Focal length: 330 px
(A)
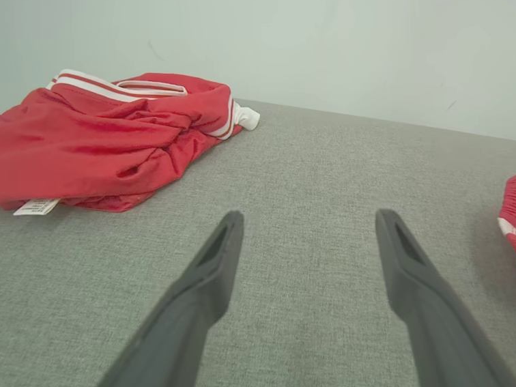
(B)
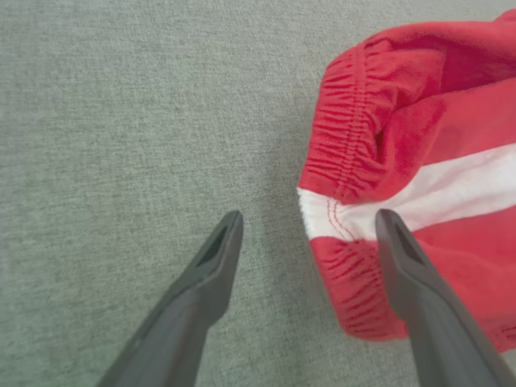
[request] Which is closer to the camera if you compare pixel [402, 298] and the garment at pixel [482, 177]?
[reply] Pixel [402, 298]
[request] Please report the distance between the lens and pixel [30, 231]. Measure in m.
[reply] 0.118 m
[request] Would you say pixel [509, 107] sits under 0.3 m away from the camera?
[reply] Yes
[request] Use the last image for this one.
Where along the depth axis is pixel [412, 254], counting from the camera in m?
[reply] 0.082 m
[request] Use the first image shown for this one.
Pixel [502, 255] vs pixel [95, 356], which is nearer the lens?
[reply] Pixel [95, 356]
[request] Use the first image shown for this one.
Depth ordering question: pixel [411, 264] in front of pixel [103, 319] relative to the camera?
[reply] Yes
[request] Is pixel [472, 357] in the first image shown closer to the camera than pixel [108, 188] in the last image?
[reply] Yes
